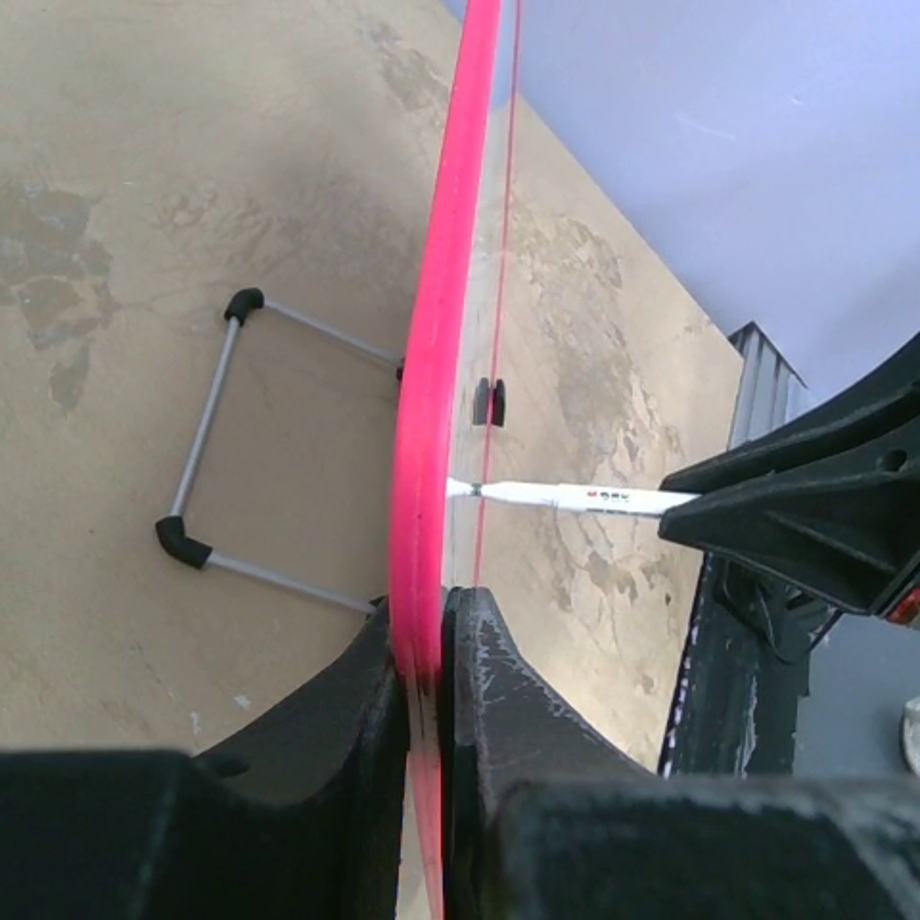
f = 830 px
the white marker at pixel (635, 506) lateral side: right
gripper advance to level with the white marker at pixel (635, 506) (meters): 0.11
